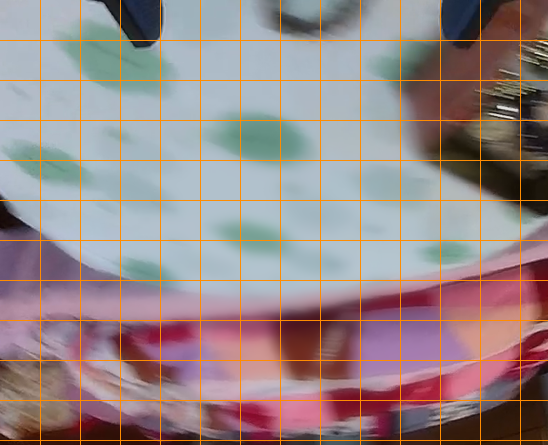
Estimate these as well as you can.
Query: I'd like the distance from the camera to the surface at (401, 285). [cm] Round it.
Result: 80 cm
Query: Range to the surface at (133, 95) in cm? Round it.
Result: 24 cm
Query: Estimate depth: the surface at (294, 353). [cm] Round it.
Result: 91 cm
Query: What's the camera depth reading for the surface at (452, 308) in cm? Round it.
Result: 78 cm
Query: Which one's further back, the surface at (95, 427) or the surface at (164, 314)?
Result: The surface at (95, 427)
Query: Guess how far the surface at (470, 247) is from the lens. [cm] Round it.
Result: 38 cm
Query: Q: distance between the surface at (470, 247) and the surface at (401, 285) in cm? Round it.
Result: 44 cm
